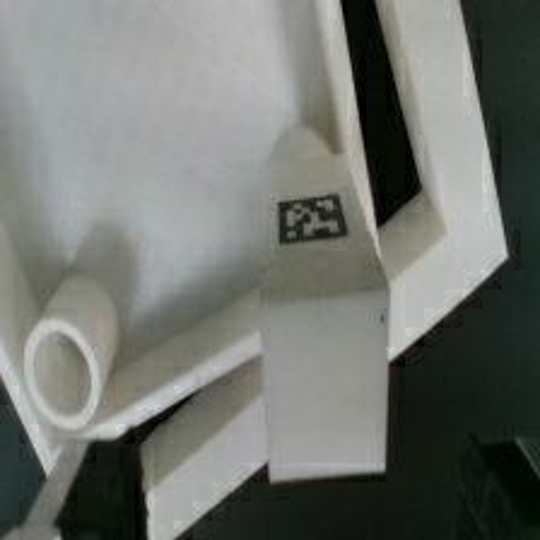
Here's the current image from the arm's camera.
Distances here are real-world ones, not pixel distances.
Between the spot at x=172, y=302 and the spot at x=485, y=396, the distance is 16.9 cm.
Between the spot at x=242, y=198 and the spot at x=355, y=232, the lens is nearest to the spot at x=355, y=232.
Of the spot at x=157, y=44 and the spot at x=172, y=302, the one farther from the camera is the spot at x=172, y=302.
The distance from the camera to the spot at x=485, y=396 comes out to 20.7 cm.
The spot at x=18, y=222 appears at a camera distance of 17.9 cm.
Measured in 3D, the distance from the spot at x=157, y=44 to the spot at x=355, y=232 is 10.2 cm.
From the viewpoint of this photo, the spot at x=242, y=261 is 18.5 cm away.
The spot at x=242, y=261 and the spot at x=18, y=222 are 10.5 cm apart.
